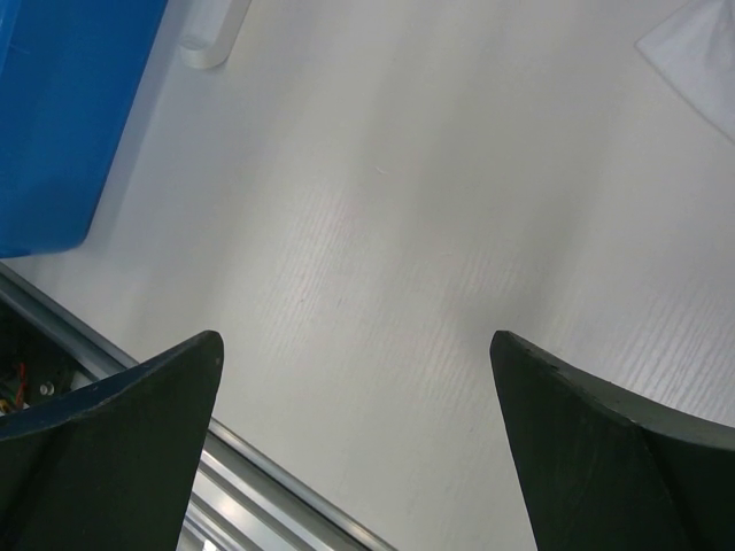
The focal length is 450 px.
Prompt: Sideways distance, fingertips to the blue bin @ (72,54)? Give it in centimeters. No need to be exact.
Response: Approximately 23 centimeters to the left.

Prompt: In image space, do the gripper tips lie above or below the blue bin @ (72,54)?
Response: In the photo, the gripper tips are below the blue bin @ (72,54).

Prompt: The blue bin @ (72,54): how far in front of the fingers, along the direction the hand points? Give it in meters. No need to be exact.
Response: 0.28 meters or so.

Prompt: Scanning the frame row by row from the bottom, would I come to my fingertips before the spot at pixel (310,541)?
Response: No.

